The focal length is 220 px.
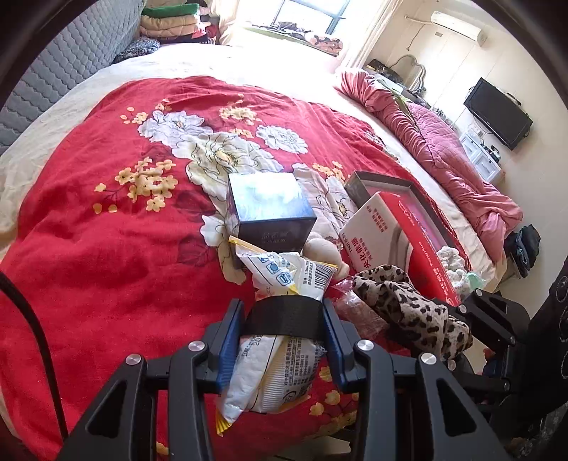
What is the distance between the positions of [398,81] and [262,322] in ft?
12.533

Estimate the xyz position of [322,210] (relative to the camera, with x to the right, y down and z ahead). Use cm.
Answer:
(6.0, -5.4, 31.1)

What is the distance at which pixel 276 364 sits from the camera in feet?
0.276

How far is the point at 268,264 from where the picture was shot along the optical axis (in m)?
0.109

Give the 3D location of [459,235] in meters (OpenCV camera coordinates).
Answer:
(0.545, -0.039, 0.503)

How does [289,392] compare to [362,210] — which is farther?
[362,210]

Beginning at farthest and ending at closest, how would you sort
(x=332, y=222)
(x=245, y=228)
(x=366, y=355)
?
(x=332, y=222) > (x=245, y=228) > (x=366, y=355)

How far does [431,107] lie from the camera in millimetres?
1823

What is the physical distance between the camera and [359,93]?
0.888m

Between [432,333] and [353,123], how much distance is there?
73.5 centimetres

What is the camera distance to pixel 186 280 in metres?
0.195

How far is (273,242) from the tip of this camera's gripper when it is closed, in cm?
9.2

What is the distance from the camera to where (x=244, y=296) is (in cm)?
21.2

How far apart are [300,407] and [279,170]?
0.320m

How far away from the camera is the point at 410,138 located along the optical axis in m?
0.753

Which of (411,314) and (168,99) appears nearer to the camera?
(411,314)

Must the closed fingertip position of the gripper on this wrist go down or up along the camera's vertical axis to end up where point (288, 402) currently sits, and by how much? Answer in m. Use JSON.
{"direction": "down", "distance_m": 0.036}

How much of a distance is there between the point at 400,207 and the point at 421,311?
0.195m

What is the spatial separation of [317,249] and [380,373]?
6.78 inches

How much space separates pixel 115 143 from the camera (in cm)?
24.6

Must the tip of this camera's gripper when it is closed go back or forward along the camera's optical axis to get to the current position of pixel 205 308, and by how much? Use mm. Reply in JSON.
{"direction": "forward", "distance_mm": 60}

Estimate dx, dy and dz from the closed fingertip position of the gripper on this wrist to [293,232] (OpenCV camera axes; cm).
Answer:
(1.2, -5.0, 8.1)

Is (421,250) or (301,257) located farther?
(421,250)

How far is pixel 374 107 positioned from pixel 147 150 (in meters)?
1.062

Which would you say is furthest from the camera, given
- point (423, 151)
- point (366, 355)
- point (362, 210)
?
point (423, 151)

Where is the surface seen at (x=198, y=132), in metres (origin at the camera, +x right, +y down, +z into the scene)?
(-0.153, -0.211, 0.337)

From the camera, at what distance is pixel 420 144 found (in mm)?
726
